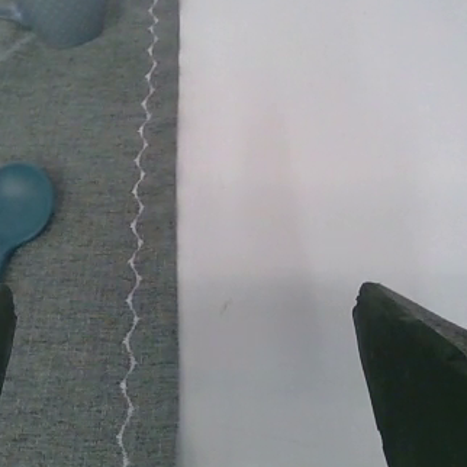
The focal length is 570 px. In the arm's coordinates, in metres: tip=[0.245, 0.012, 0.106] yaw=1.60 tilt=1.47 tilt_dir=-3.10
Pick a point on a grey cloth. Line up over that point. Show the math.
Grey cloth: at (0, 99)
Where the gripper would land: (194, 409)
Error right in the image: about -0.118 m
Error up in the image: about 0.191 m
Image right, in the arm's axes = (cos(yaw), sin(yaw)) = (cos(1.60), sin(1.60)) = (-0.029, 1.000)
Image up, in the arm's axes = (-sin(yaw), cos(yaw)) = (-1.000, -0.029)
Move = error right * image right + error up * image up = -0.118 * (-0.029, 1.000) + 0.191 * (-1.000, -0.029) = (-0.188, -0.124) m
Goal = tip + move = (0.245, 0.012) + (-0.188, -0.124) = (0.057, -0.112) m
Distance to move = sqrt((-0.188)^2 + (-0.124)^2) = 0.225 m
Lined up before moving (within 0.02 m)? 0.225 >= 0.02, so no
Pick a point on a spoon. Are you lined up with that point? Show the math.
Spoon: at (16, 195)
Where the gripper would land: (194, 409)
Error right in the image: about -0.092 m
Error up in the image: about 0.110 m
Image right, in the arm's axes = (cos(yaw), sin(yaw)) = (cos(1.60), sin(1.60)) = (-0.029, 1.000)
Image up, in the arm's axes = (-sin(yaw), cos(yaw)) = (-1.000, -0.029)
Move = error right * image right + error up * image up = -0.092 * (-0.029, 1.000) + 0.110 * (-1.000, -0.029) = (-0.107, -0.095) m
Goal = tip + move = (0.245, 0.012) + (-0.107, -0.095) = (0.138, -0.083) m
Distance to move = sqrt((-0.107)^2 + (-0.095)^2) = 0.143 m
Lined up (within 0.02 m)? 0.143 >= 0.02, so no
